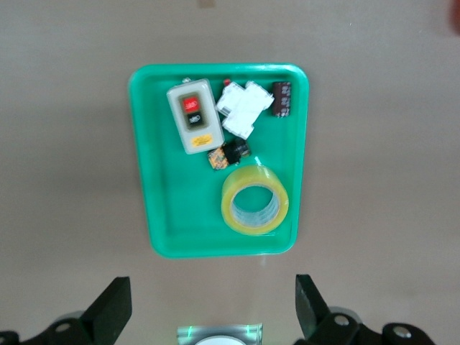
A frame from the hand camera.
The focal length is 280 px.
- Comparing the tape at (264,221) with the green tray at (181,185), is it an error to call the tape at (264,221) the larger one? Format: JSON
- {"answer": "yes"}
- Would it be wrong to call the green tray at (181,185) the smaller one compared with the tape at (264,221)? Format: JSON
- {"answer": "yes"}
